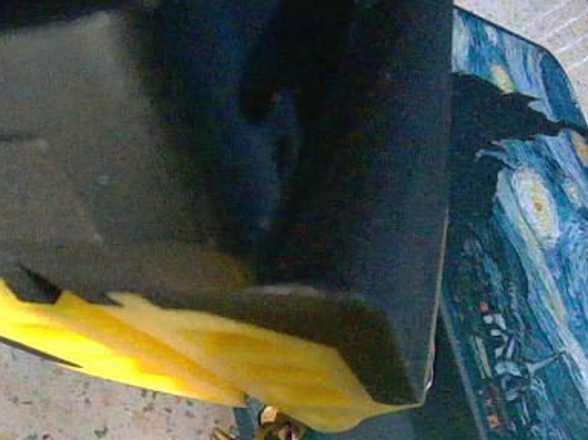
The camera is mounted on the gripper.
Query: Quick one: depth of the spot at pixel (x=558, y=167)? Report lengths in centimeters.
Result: 19.0 cm
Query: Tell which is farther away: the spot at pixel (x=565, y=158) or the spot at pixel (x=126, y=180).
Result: the spot at pixel (x=565, y=158)
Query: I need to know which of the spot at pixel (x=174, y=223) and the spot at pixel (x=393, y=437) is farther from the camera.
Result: the spot at pixel (x=393, y=437)
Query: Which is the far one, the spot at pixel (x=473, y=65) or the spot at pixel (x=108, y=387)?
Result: the spot at pixel (x=473, y=65)
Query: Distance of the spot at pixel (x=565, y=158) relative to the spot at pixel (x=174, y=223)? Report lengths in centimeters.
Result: 18.7 cm
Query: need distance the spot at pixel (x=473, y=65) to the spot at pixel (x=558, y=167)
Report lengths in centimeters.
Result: 4.3 cm
